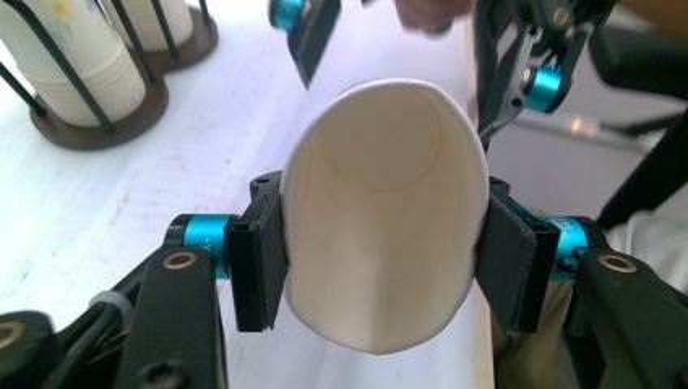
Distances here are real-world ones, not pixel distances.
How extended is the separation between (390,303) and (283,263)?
0.115 feet

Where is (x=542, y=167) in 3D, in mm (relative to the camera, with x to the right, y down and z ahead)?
(589, -80, 1039)

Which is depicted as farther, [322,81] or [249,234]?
[322,81]

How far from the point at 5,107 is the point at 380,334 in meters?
0.390

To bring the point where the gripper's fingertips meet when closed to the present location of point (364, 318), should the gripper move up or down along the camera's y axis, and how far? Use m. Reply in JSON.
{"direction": "down", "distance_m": 0.029}

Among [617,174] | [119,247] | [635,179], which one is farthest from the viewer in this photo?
[617,174]

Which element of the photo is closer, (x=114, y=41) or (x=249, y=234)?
(x=249, y=234)

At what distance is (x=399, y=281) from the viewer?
4.26 inches

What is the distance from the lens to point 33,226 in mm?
250

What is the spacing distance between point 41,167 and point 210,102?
14.1 cm

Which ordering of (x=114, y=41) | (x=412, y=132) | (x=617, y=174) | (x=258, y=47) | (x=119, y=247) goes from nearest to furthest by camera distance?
(x=412, y=132) < (x=119, y=247) < (x=114, y=41) < (x=258, y=47) < (x=617, y=174)

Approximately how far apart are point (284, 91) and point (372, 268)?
266 mm

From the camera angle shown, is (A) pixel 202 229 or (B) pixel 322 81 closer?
(A) pixel 202 229

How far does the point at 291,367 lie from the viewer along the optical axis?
0.685 ft

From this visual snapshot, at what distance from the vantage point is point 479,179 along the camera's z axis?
3.48 inches

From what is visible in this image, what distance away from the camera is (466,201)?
0.094 m

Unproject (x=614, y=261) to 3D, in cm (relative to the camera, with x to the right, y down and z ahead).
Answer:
(5.1, 1.3, 6.6)

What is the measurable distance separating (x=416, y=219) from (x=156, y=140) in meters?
0.265

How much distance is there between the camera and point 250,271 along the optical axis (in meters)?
0.078

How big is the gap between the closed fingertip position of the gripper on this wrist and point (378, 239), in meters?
0.008

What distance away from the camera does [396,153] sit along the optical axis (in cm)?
11.7

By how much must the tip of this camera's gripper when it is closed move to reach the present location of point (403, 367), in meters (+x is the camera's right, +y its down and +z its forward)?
(0.026, 0.097, 0.099)

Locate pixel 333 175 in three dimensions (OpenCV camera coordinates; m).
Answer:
(-0.004, -0.007, 0.123)

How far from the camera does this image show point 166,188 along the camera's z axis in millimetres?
272

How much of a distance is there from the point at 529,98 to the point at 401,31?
12.37 inches

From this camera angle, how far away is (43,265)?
235mm

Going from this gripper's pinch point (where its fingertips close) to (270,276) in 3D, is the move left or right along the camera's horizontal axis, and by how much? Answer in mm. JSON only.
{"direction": "left", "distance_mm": 27}
